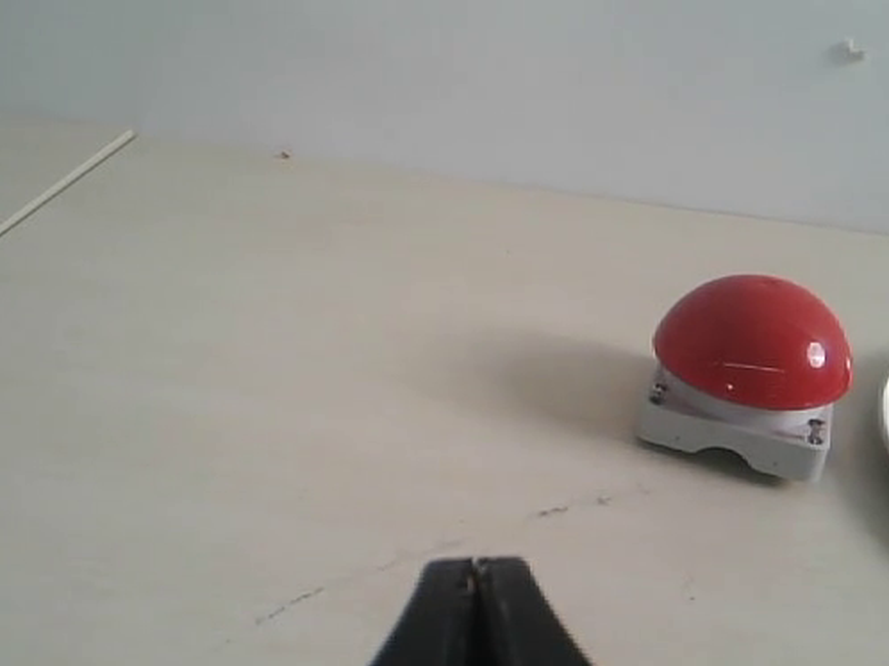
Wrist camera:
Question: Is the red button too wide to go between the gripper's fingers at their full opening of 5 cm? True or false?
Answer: True

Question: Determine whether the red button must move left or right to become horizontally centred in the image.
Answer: Left

